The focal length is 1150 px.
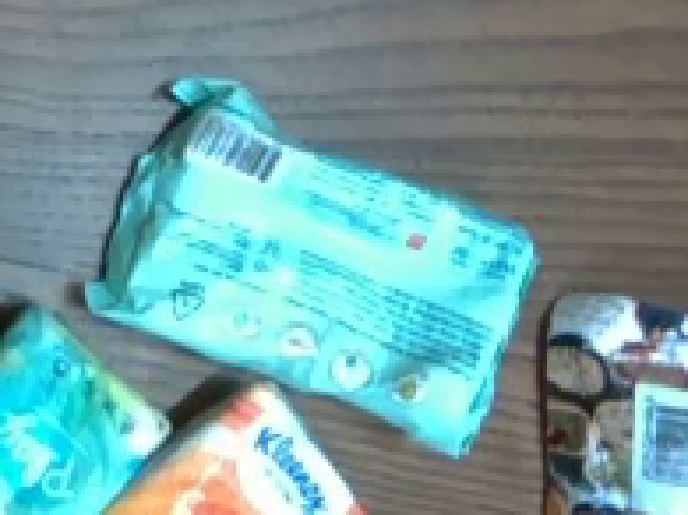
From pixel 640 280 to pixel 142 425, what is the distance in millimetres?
183

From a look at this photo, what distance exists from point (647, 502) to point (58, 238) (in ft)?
0.678

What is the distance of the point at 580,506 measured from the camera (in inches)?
16.03

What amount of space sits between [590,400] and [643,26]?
0.125 metres

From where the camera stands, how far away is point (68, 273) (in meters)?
0.334

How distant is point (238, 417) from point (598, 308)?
0.139 m

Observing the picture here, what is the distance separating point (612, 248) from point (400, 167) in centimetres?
7.9

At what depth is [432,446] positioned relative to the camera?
386 millimetres

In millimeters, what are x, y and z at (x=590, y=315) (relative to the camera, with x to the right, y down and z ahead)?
(76, 18, 407)

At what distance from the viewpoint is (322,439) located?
37.0 cm

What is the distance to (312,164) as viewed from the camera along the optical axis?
0.336 metres

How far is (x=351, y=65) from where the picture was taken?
0.369m

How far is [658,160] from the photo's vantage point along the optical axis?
0.416m

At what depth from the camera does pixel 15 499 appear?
0.993ft

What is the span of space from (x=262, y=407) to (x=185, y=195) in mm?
63

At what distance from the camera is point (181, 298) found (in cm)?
32.4

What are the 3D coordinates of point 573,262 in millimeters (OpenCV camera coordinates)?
(71, 1, 404)

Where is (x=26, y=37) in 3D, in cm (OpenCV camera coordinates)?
(-9.2, -6.5, 32.5)
